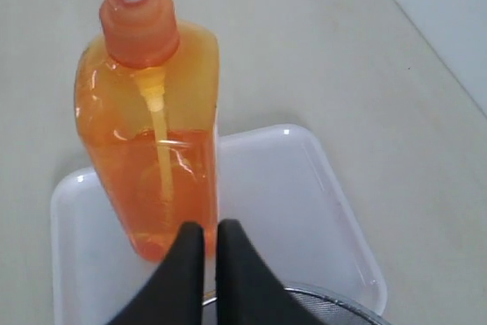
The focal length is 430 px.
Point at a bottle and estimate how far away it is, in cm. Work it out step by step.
Position in the image: (147, 83)
Edge pixels: (74, 101), (216, 103)
Span in pixels = sqrt((216 - 74)^2 + (103 - 101)^2) = 142 px
Real span ≈ 7.2 cm
Distance = focal length * real span / span in pixels = 430 * 7.2 / 142 = 21.8 cm
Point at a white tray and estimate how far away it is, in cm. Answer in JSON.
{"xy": [278, 184], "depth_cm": 41.5}
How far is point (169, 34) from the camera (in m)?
0.20
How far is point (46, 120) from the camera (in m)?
0.46
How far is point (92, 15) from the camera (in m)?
0.56
